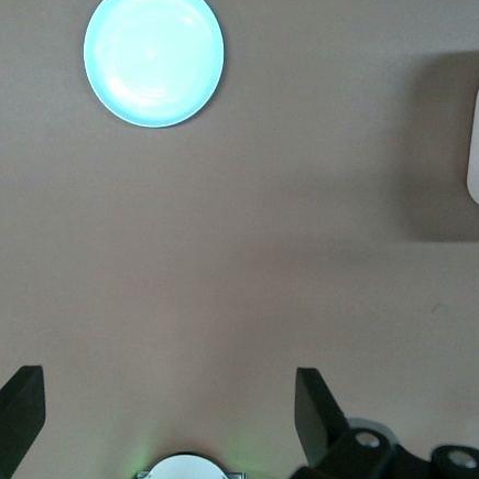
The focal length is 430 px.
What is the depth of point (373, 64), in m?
0.563
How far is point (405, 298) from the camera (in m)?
0.634
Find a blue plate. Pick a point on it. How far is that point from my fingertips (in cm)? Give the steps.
Where the fingertips would meet: at (169, 391), depth ~ 16.4 cm
Blue plate: at (154, 46), depth ~ 56.8 cm
Ahead = object depth - fingertip depth = 56.8 - 16.4 = 40.4 cm
Right of the fingertips ~ -4.5 cm
Down from the fingertips ~ -30.8 cm
Straight-line distance = sqrt(ahead**2 + right**2 + down**2) = sqrt(40.4**2 + (-4.5)**2 + (-30.8)**2) = 51.0 cm
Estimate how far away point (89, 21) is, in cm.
56.9
